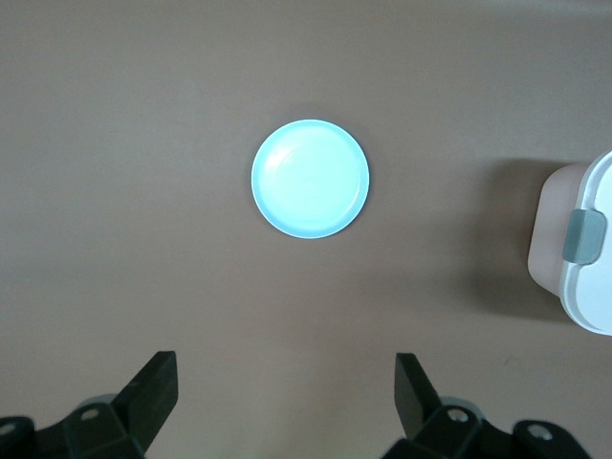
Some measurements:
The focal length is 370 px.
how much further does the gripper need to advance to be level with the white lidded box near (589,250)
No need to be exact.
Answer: Approximately 28 centimeters.
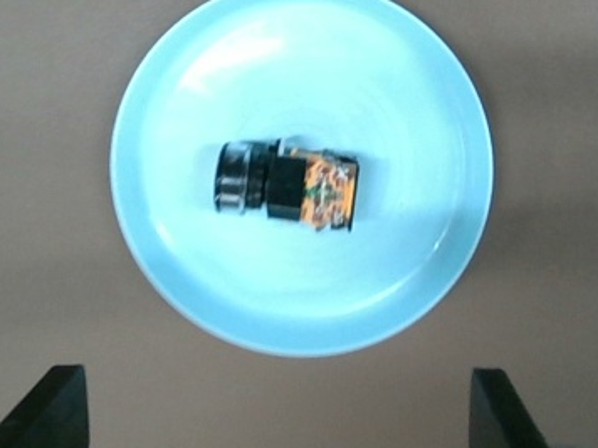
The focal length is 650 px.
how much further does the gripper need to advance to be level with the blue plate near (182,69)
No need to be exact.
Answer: Approximately 16 centimeters.
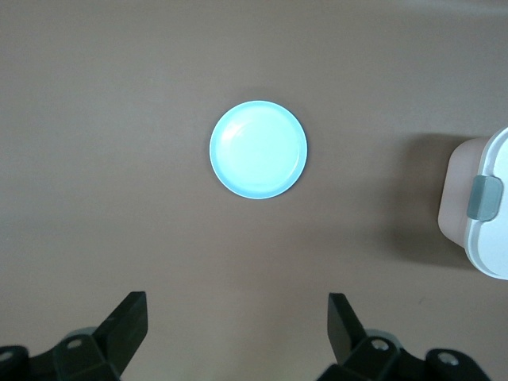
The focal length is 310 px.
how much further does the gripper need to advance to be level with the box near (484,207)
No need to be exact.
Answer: Approximately 28 centimeters.
